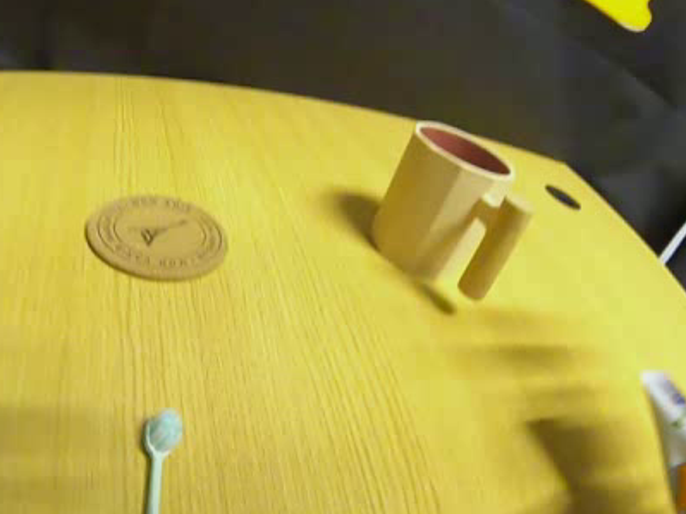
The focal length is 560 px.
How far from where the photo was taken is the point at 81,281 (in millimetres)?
274

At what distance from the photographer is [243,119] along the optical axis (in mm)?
540

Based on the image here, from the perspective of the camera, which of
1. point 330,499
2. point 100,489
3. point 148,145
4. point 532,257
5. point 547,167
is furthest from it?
point 547,167

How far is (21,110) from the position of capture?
42.3 centimetres

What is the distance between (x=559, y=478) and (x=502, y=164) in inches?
9.48

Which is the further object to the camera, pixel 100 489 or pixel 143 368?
pixel 143 368

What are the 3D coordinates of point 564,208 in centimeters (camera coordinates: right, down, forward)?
(31.1, -8.4, 71.4)

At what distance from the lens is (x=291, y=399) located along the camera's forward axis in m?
0.264

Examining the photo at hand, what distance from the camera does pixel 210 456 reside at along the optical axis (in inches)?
8.55

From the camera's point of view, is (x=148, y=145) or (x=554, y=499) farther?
(x=148, y=145)

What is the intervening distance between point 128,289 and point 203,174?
0.168 meters

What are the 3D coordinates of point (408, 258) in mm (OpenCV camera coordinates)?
(48, 0, 402)

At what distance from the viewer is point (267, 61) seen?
584 mm

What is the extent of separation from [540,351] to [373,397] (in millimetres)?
189

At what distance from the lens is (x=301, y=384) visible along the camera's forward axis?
0.903 ft

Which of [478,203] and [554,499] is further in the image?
[478,203]

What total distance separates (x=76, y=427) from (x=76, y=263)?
12.2 centimetres

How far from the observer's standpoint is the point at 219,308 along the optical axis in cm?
29.8

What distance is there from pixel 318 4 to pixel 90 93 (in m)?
0.268

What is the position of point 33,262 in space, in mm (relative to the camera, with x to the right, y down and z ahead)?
(-170, -1, 271)

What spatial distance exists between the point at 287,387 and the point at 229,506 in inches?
3.21

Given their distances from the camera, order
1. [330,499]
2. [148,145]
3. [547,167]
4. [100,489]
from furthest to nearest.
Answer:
[547,167]
[148,145]
[330,499]
[100,489]

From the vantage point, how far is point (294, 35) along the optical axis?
0.568 metres
